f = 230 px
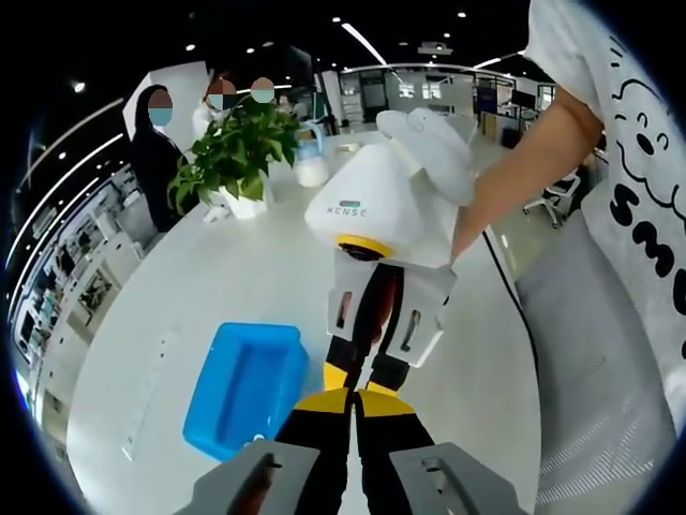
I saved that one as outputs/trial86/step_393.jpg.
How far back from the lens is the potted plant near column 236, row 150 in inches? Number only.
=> 16.5
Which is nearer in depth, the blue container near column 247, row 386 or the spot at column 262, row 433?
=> spot at column 262, row 433
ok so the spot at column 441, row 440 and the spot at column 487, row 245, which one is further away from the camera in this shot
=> spot at column 487, row 245
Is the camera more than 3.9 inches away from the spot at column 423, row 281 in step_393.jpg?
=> yes
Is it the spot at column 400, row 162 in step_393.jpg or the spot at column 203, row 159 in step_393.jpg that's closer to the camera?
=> spot at column 400, row 162 in step_393.jpg
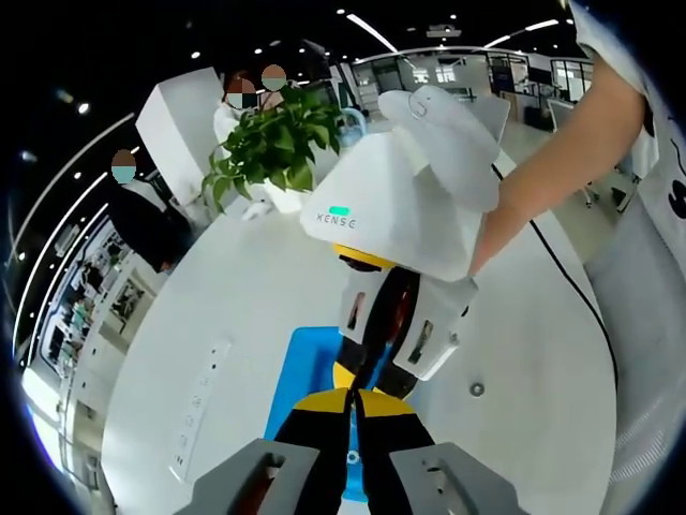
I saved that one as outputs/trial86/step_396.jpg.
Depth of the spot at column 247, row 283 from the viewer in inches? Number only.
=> 17.4
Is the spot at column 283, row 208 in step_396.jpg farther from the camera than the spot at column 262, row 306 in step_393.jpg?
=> yes
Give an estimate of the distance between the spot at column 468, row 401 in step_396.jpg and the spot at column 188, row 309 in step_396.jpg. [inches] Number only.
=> 24.0
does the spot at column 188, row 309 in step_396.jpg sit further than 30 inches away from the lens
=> no
